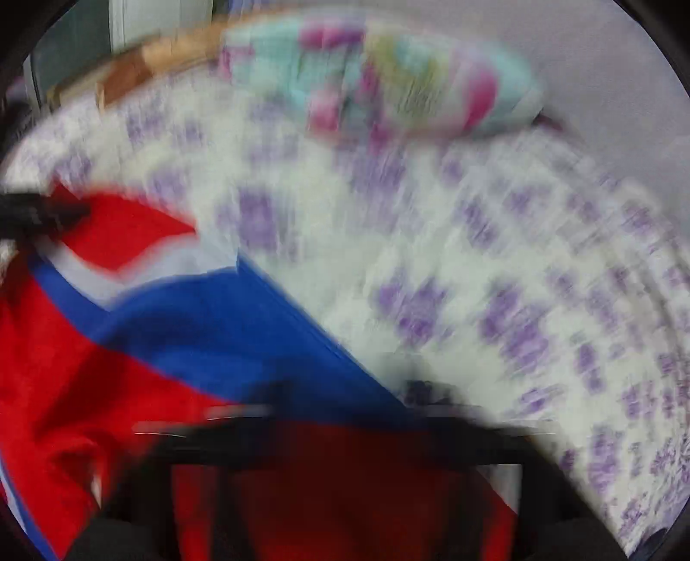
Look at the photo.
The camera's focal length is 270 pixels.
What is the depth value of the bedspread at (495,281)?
Its depth is about 7 inches.
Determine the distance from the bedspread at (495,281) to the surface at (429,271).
roughly 2 inches
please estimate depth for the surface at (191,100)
9 inches.
